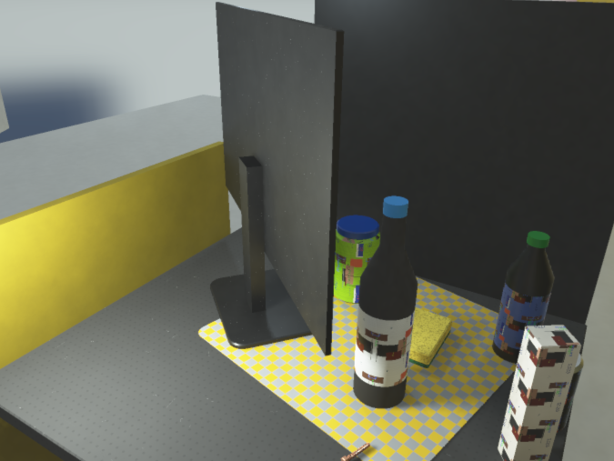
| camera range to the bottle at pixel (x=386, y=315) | 66.6 cm. |
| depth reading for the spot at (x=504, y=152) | 121.3 cm. |
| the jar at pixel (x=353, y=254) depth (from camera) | 91.8 cm. |
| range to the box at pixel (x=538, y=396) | 59.0 cm. |
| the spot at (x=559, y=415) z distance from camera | 60.5 cm. |
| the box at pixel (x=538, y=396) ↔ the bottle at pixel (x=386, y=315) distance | 19.5 cm. |
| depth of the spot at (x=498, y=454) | 66.9 cm. |
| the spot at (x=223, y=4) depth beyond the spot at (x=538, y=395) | 34.4 cm. |
